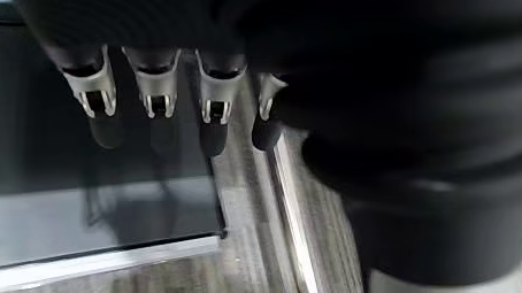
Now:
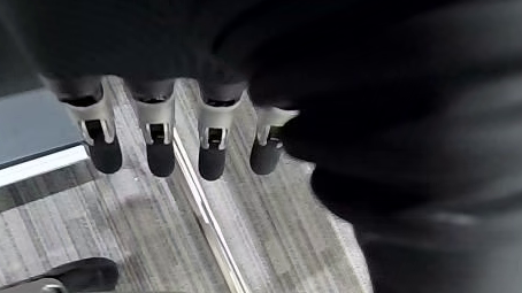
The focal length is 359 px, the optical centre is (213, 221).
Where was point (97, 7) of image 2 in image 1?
on the gripper
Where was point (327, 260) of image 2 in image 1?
out of view
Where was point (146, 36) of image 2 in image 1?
on the gripper
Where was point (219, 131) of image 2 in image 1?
on the gripper
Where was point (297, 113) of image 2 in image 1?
on the gripper
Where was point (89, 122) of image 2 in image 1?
on the gripper
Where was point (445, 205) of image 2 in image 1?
on the gripper
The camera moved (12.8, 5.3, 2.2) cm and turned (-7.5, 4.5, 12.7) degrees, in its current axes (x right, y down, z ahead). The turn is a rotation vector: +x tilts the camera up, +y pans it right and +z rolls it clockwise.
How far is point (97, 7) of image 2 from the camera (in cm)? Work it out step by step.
Match in image 1: it moves with the camera, so can't triangulate
Depth ≈ 7.6 cm
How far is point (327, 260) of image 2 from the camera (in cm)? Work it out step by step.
Match in image 1: out of view, so can't triangulate
Depth ≈ 70.8 cm
